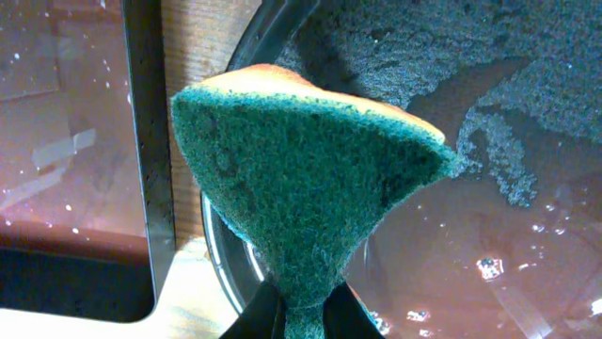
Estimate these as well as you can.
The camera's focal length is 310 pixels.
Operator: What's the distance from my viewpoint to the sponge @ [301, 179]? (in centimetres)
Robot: The sponge @ [301, 179] is at a depth of 6.8cm.
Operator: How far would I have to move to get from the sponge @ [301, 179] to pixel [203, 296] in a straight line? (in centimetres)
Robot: Straight-line distance, the sponge @ [301, 179] to pixel [203, 296]: 20.0cm.
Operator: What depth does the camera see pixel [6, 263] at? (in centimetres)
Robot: From the viewpoint of this photo, pixel [6, 263] is 20.7cm away.
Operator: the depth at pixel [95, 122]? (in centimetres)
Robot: The distance from the camera to pixel [95, 122] is 17.4cm.
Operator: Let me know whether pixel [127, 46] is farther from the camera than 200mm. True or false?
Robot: false
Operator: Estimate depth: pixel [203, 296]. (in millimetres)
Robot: The camera is separated from pixel [203, 296] by 229mm.
